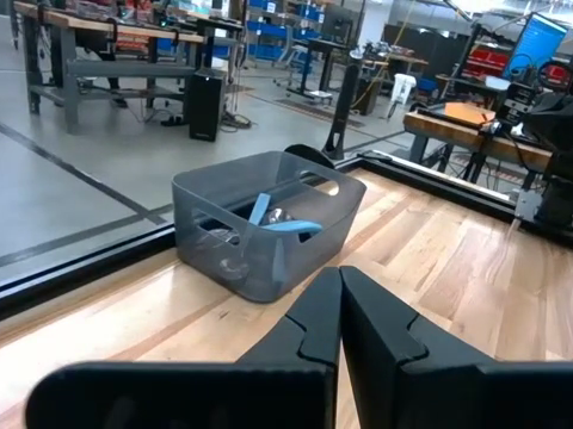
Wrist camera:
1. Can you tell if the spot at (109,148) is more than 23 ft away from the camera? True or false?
False
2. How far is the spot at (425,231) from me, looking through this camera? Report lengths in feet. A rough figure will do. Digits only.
2
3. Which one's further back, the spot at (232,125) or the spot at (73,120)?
spot at (232,125)
